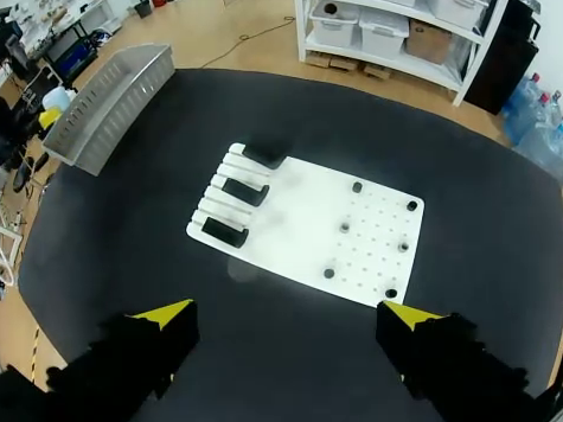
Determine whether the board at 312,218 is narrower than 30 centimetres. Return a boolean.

True

